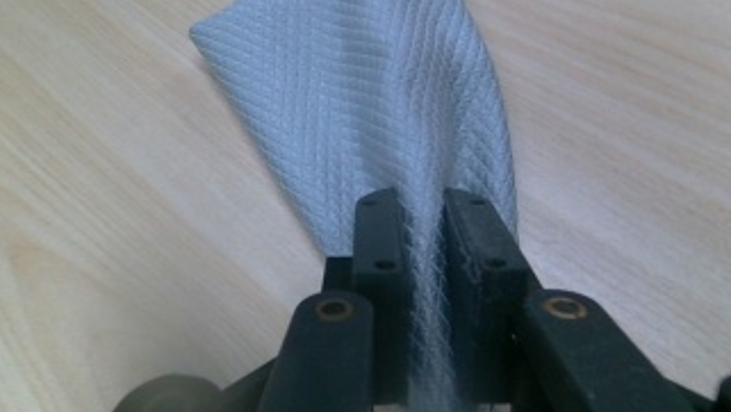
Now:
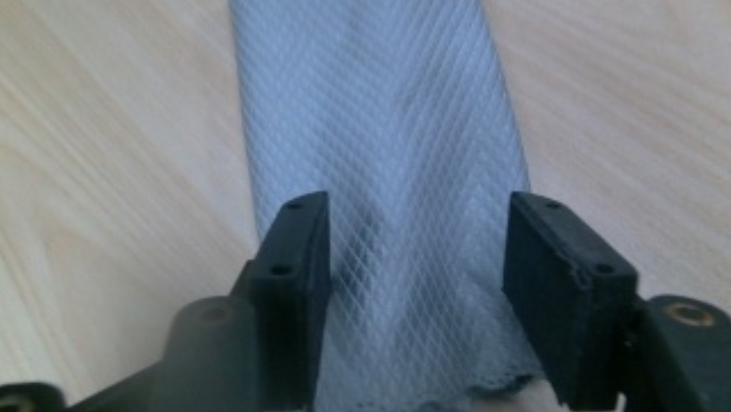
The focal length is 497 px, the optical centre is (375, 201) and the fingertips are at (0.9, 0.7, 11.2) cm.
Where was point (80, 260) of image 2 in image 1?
[46, 272]
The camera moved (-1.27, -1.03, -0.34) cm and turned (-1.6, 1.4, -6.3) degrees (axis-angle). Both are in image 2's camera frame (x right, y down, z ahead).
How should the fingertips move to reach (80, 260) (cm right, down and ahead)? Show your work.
Match in image 1: (46, 272)
Lens distortion: small
Corrected for the turn = (46, 272) rotated by (1.6, -1.4, 6.3) degrees = (24, 221)
Parallax in x = 24 - 80 = -56 px
Pixels from centre = 24 - 375 = -351 px
Depth = (focal length * move right - pixels from centre * move ahead) / parallax = (497 * (-1.27) - (-351) * (-0.34)) / (-56) = (-631.19 - 119.34) / (-56) = -750.53 / (-56) = 13.4 cm
Right of the camera = (x - centre x) * depth / focal length = (80 - 375) * 13.4 / 497 = -8.0 cm
Down from the camera = (y - centre y) * depth / focal length = (260 - 201) * 13.4 / 497 = 1.6 cm
Offset = (right, down, depth) - fingertips = (-8.0, 1.6, 13.4) - (0.9, 0.7, 11.2) = (-8.9, 0.9, 2.2) cm
Would the fingertips close on that exact spot? no
